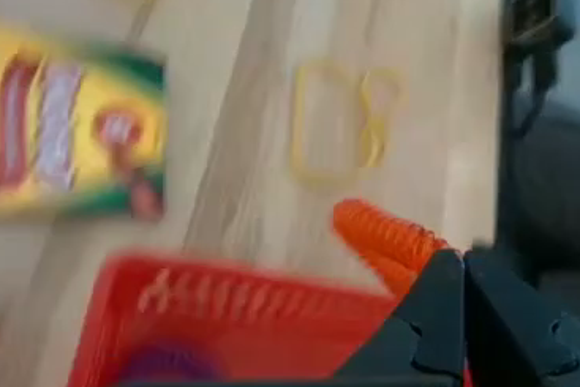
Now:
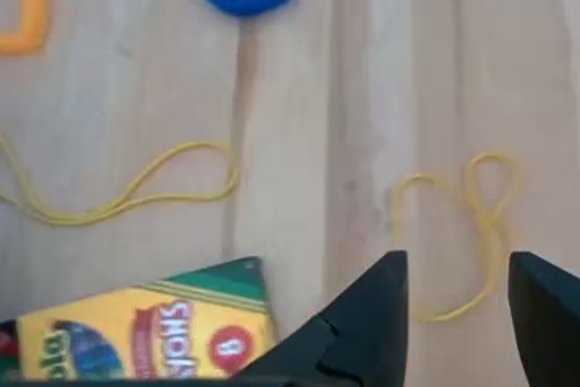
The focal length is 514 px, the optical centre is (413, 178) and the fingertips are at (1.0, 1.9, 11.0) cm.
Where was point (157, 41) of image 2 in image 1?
out of view
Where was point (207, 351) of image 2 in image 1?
[92, 125]
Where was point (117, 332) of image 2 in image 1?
out of view
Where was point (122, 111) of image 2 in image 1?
out of view
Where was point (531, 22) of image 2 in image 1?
out of view
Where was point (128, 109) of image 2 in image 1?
out of view
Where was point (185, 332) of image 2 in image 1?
[70, 97]
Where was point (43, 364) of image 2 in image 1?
out of view
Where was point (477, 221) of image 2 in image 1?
[366, 118]
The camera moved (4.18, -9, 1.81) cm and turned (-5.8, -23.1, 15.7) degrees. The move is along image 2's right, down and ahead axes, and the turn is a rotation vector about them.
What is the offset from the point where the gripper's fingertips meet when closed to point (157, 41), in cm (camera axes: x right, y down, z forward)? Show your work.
Match in image 1: out of view, so can't triangulate
Depth ~ 25.6 cm
Right of the camera ~ -12.9 cm
Down from the camera ~ -6.9 cm
From the fingertips = (right, down, depth) - fingertips = (-12.9, -6.9, 25.6) - (1.0, 1.9, 11.0) = (-13.9, -8.8, 14.6) cm
Between the fingers? no
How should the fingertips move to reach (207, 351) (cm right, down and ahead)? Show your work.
Match in image 1: (92, 125)
Lens distortion: small
Without the rotation = (92, 125) rotated by (5.8, 23.1, -15.7) degrees = (321, 134)
Disparity in y = 134 - 351 = -217 px
Pixels from centre = 134 - 178 = -44 px
Depth = (focal length * move down - pixels from centre * move ahead) / disparity = (514 * (-9) - (-44) * 1.81) / (-217) = (-4626 - (-79.64)) / (-217) = -4546.36 / (-217) = 21.0 cm
Right of the camera = (x - centre x) * depth / focal length = (207 - 413) * 21.0 / 514 = -8.4 cm
Down from the camera = (y - centre y) * depth / focal length = (351 - 178) * 21.0 / 514 = 7.1 cm
From the fingertips = (right, down, depth) - fingertips = (-8.4, 7.1, 21.0) - (1.0, 1.9, 11.0) = (-9.4, 5.2, 10.0) cm
Between the fingers? no
